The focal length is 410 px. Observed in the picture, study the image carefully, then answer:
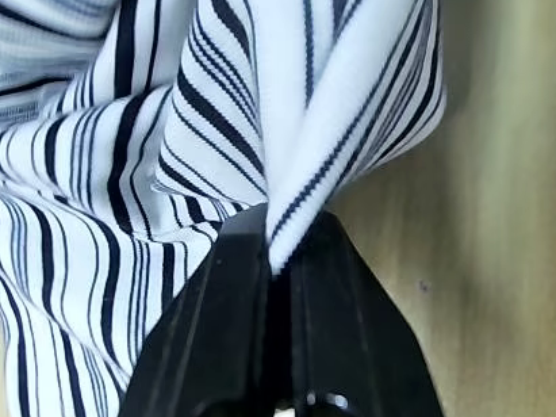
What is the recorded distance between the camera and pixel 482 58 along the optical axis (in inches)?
4.14

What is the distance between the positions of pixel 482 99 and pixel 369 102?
57mm

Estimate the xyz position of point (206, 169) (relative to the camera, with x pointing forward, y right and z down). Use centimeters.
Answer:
(11.0, -1.9, -1.0)

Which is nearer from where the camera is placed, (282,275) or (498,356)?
(282,275)

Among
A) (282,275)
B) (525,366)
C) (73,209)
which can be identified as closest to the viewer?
(282,275)

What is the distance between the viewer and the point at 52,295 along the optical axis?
13.7 cm

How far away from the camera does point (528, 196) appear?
0.10 metres

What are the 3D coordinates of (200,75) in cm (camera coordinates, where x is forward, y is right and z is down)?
(9.7, -1.8, -3.2)

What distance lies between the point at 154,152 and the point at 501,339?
0.346 ft

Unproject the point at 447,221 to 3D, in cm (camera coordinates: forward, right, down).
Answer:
(10.8, 4.5, 0.3)

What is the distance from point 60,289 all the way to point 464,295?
0.401ft

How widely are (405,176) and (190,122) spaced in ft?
0.20

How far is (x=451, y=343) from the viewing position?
0.11 meters

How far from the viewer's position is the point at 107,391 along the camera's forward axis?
0.13 metres

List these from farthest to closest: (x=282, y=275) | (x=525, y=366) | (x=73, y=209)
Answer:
(x=73, y=209), (x=525, y=366), (x=282, y=275)

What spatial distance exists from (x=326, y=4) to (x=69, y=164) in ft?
0.32

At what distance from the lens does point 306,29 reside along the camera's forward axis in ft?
0.21

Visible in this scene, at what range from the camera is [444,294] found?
0.11m

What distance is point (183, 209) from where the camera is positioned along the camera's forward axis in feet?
0.40

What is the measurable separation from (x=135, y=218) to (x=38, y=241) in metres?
0.04

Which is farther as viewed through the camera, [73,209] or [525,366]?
[73,209]

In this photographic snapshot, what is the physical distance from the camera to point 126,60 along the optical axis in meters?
0.12

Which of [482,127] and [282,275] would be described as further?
[482,127]
